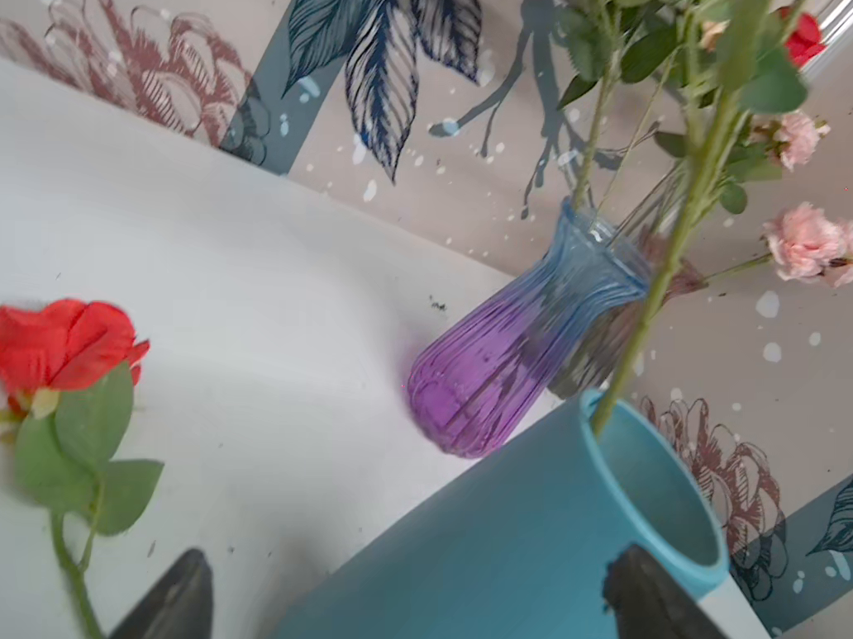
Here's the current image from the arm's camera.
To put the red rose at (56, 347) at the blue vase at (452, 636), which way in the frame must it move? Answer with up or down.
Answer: Down
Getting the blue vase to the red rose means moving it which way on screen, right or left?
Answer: Left
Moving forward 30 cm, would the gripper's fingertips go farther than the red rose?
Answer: Yes
